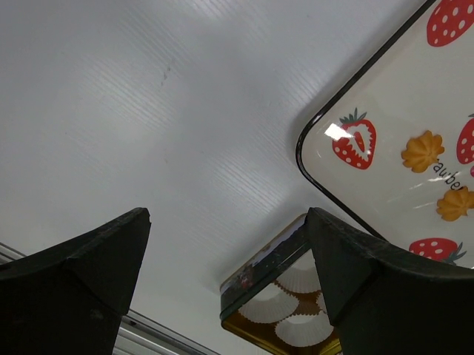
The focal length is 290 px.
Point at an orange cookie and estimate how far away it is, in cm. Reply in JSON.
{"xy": [424, 149], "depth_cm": 30.7}
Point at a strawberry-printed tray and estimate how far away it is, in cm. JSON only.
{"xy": [387, 149], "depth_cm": 30.8}
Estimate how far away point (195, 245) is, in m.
0.36
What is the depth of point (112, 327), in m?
0.11
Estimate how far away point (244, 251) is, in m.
0.37
